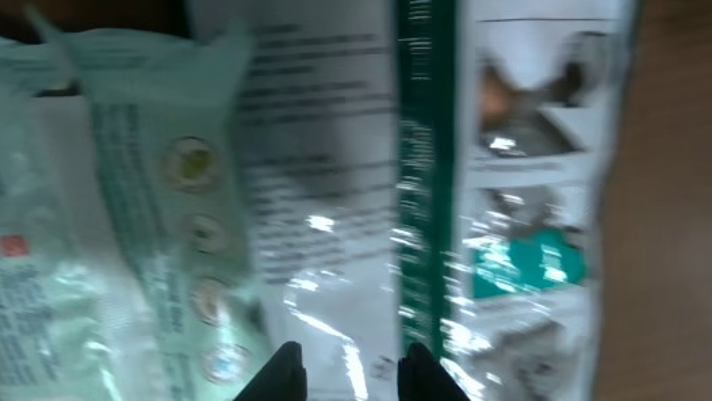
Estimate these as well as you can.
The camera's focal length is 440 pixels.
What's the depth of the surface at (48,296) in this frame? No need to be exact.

~10cm

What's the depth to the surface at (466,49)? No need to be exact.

~12cm

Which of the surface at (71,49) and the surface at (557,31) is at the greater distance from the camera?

the surface at (557,31)

